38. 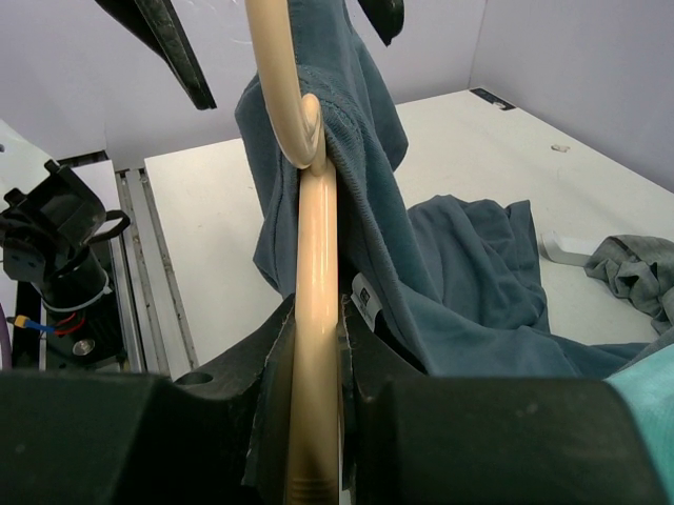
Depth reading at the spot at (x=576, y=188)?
It's roughly 61.5 cm from the lens.
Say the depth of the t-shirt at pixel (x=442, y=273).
I'd estimate 44.6 cm.
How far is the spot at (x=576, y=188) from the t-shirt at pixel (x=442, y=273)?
Roughly 32.3 cm.
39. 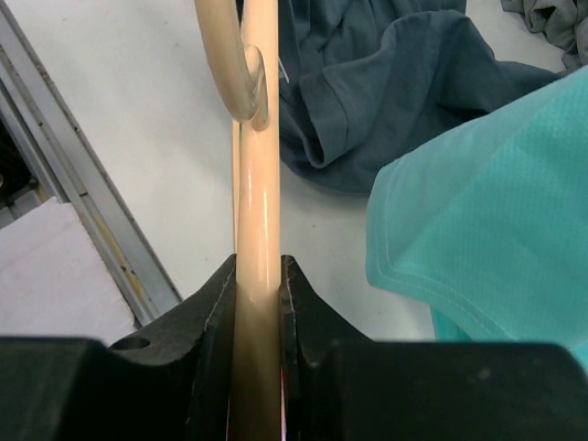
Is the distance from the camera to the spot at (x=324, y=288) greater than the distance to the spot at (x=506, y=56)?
No
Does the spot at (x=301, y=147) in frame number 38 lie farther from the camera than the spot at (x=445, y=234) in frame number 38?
No
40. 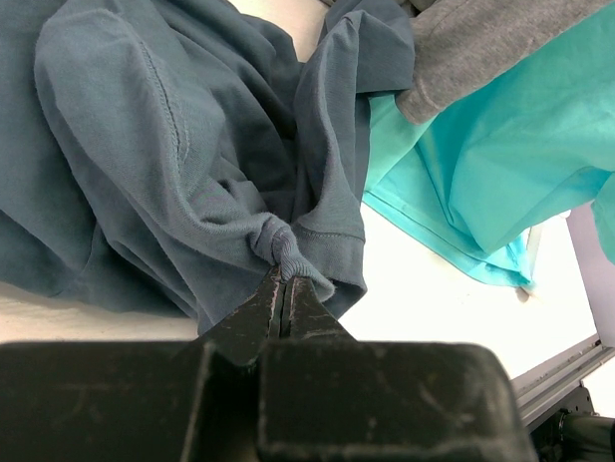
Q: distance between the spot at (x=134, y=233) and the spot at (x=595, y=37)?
Straight line: 36.3 cm.
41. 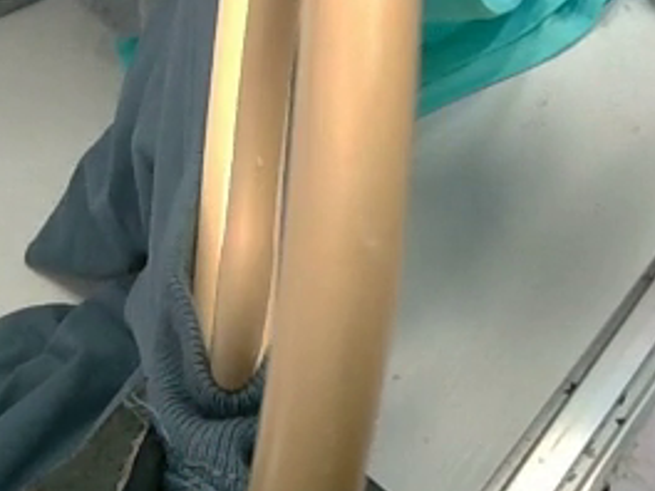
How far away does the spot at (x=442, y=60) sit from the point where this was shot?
The camera is 61.5 cm from the spot at (x=442, y=60).
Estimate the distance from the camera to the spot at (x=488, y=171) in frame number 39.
Depth: 14.8 cm.
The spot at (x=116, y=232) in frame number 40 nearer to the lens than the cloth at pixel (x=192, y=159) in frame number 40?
No
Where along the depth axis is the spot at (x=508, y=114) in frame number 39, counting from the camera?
Its depth is about 15.0 cm.
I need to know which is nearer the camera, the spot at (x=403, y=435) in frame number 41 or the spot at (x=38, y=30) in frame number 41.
That would be the spot at (x=403, y=435) in frame number 41.
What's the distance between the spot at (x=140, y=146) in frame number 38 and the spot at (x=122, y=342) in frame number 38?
It comes to 40.8 cm.
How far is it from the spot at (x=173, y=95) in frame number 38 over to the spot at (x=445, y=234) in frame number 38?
49.1 cm or so.
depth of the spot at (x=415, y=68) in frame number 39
The spot at (x=415, y=68) in frame number 39 sits about 35.1 cm away.
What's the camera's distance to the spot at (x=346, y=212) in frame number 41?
Somewhere near 5.8 cm.
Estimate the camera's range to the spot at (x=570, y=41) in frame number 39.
43.7 cm or so.
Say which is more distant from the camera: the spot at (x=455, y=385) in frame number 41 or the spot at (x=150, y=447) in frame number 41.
The spot at (x=455, y=385) in frame number 41, I'd say.
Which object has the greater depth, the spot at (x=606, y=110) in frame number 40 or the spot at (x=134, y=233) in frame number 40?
The more distant is the spot at (x=606, y=110) in frame number 40.
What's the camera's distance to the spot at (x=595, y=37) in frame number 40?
About 30.5 cm.
